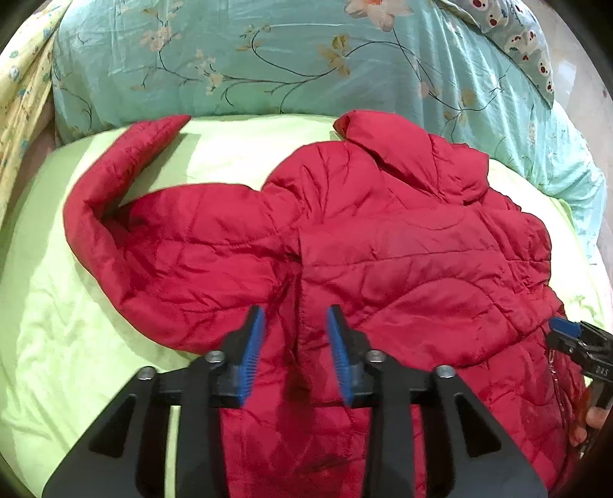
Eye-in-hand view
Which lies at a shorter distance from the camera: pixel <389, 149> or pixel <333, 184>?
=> pixel <333, 184>
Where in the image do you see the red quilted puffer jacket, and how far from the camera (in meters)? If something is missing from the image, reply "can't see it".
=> <383, 245>, 0.162 meters
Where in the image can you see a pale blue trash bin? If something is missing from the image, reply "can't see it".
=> can't see it
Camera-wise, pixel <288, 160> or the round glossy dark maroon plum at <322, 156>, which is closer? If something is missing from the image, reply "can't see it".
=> can't see it
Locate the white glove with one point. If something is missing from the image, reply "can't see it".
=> can't see it
